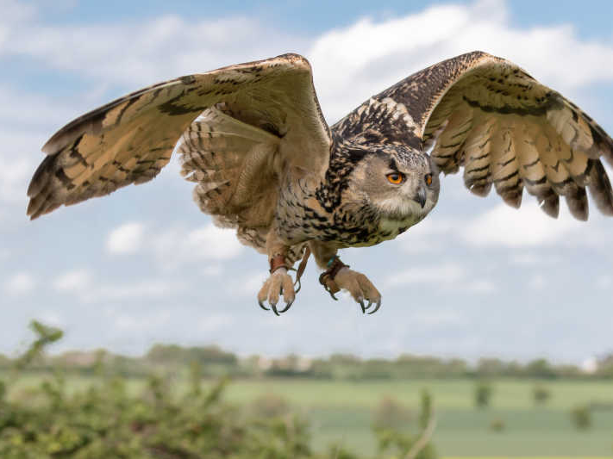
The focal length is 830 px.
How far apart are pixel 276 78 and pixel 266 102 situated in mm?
294

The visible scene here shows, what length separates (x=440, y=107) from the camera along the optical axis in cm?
484

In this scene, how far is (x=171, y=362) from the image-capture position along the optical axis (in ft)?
31.8

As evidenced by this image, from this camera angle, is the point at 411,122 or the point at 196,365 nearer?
the point at 411,122

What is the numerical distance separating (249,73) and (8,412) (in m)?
6.30

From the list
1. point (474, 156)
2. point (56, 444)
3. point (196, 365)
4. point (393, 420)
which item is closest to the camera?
point (474, 156)

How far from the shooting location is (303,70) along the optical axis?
137 inches

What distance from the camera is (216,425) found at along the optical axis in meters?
9.27

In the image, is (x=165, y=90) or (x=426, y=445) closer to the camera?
(x=165, y=90)

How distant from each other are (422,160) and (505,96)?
1448 mm

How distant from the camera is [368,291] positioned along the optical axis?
4203 millimetres

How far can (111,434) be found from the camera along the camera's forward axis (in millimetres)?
8269

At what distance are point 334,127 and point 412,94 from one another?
19.5 inches

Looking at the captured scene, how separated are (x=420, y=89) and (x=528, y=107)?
92 cm

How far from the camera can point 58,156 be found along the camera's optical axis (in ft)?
11.3

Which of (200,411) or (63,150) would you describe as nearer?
(63,150)

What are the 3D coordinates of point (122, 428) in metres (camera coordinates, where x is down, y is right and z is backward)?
(2.02, -1.86, -8.46)

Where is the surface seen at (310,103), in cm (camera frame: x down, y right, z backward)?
(-55, 2, -365)

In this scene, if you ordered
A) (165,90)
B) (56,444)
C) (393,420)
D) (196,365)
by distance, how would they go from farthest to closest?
1. (393,420)
2. (196,365)
3. (56,444)
4. (165,90)

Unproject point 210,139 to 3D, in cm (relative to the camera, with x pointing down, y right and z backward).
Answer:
(-45, -48, -422)

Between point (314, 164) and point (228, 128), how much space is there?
553 mm

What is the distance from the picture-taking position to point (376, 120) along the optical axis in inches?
163

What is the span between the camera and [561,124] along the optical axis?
15.9 ft
